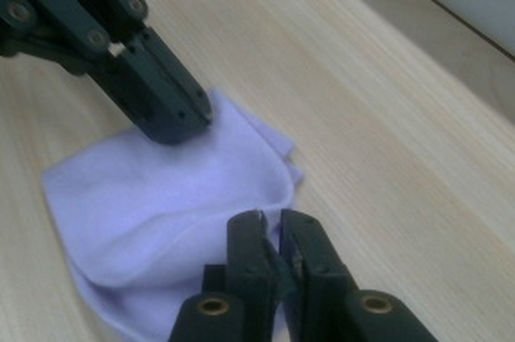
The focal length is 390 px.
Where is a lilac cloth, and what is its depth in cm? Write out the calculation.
Position in the image: (144, 197)
Edge pixels: (77, 285), (246, 113)
Span in the image = sqrt((246 - 77)**2 + (285 - 113)**2) = 241 px
Actual span ~ 9.9 cm
Distance from the camera = focal length * actual span / span in the image = 390 * 9.9 / 241 = 16.0 cm
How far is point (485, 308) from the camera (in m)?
0.140
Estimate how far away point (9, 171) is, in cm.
17.4
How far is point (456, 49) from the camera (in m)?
0.194
